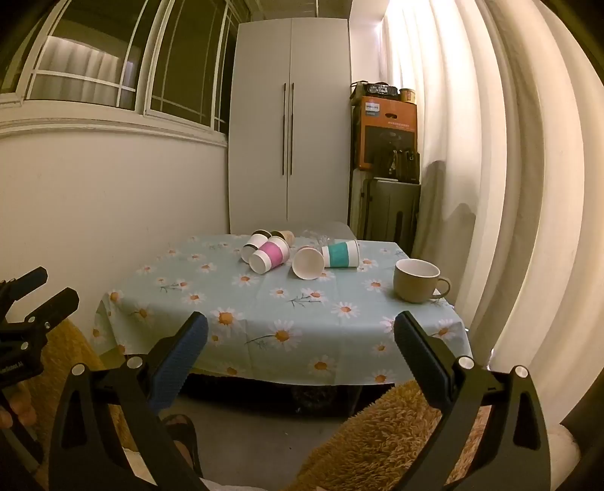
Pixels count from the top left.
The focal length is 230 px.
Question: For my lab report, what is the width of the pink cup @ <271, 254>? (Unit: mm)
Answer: 63

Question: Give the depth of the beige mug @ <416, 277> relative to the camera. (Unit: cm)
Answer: 40.1

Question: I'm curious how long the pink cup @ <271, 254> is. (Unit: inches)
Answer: 4.4

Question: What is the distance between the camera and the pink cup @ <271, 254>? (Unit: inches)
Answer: 22.2

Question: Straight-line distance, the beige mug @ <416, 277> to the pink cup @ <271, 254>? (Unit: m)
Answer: 0.335

